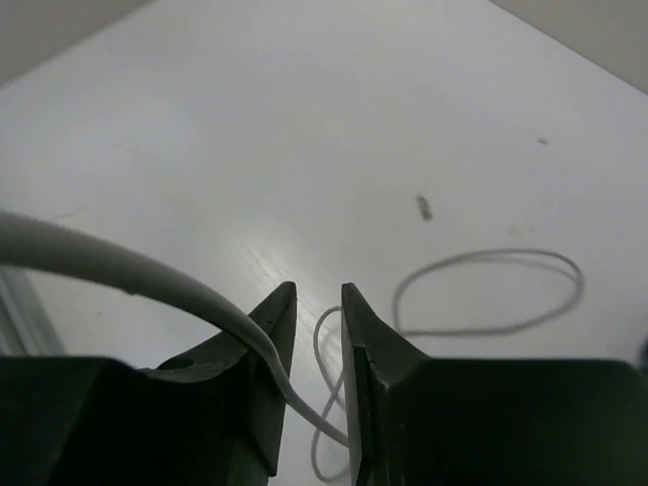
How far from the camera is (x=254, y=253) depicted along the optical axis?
431mm

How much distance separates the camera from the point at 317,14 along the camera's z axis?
577 millimetres

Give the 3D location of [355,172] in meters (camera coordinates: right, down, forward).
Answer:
(0.027, -0.078, 0.463)

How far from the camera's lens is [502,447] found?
30mm

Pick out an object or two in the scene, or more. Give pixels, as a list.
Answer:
- grey cable (132, 268)

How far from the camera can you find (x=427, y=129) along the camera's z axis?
0.48 meters

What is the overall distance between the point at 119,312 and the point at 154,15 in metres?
0.46

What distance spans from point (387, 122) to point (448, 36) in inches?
6.65

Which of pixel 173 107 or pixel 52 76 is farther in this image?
pixel 52 76

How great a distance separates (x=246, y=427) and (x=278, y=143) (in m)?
0.43

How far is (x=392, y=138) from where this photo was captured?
478 mm

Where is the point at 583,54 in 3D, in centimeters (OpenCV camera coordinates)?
(32.2, -23.9, 50.5)

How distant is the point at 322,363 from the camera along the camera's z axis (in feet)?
1.24

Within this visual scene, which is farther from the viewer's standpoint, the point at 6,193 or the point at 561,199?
the point at 6,193

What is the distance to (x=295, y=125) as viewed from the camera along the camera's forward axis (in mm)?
497

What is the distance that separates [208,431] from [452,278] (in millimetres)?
366

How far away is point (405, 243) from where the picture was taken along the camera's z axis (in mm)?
423

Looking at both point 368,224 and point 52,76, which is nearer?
point 368,224
